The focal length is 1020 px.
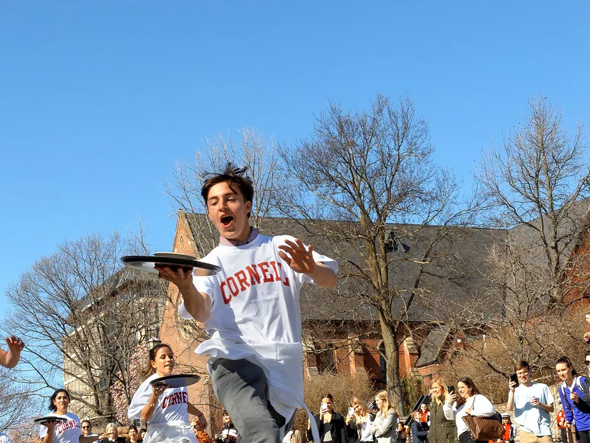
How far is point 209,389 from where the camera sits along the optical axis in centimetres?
5295

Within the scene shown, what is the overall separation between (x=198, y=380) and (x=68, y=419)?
7.48 metres

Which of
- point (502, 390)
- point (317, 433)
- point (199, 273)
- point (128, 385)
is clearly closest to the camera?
point (199, 273)

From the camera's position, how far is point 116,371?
51.0m

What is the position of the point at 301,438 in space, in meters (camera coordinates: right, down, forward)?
(0.13, 6.08, 28.60)

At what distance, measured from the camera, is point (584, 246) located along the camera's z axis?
50228mm

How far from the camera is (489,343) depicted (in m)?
42.5

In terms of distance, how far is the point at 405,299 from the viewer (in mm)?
42901

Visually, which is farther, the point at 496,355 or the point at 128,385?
the point at 128,385

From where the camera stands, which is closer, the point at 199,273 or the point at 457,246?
the point at 199,273

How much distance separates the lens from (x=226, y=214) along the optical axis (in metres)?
5.43

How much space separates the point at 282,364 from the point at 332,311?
50476mm

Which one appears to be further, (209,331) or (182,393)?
(182,393)

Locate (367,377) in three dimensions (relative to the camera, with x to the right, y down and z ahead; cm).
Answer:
(349, 775, 5100)

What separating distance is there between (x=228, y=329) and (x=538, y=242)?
143 ft

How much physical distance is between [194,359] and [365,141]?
1883 centimetres

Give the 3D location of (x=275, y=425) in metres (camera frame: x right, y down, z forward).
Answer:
(-0.10, 1.00, 4.98)

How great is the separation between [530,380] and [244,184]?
1114cm

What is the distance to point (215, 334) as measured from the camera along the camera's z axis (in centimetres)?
525

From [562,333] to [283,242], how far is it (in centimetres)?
3546

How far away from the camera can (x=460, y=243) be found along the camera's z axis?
47.6 metres

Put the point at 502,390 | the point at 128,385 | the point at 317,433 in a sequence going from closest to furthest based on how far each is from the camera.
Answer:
the point at 317,433, the point at 502,390, the point at 128,385

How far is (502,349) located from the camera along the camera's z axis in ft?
137
